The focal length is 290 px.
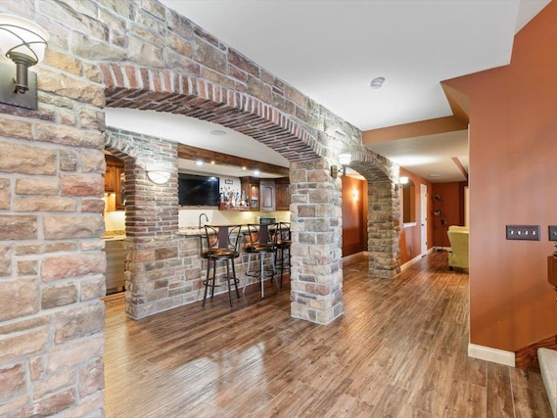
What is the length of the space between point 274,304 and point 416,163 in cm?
418

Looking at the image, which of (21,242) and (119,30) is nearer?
(21,242)

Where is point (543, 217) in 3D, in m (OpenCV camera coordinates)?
(2.13, 0.07, 2.23)

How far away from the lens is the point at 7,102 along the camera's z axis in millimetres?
1178

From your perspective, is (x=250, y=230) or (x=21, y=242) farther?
(x=250, y=230)

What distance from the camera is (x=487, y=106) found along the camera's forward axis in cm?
247

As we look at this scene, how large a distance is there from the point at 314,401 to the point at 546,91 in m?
2.98

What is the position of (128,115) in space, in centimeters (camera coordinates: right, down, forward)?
(-162, -102, 319)

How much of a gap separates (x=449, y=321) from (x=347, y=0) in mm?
3476

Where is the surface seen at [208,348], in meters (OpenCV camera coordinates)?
(-0.67, 1.35, 2.82)

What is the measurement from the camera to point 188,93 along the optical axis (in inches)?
73.2

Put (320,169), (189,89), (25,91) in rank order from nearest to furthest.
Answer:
(25,91) < (189,89) < (320,169)

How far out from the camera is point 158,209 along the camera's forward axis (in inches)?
155

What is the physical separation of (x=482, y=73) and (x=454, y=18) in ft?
3.05

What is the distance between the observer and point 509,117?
2364 mm

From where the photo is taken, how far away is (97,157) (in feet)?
4.72

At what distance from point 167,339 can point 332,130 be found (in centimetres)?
299

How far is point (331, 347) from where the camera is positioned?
279 centimetres

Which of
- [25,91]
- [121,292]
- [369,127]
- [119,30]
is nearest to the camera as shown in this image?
[25,91]

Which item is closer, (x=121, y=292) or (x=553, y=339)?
(x=553, y=339)

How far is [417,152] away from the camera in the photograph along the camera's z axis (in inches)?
188

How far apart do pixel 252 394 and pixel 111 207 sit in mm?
4726

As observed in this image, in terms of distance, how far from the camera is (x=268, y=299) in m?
4.32
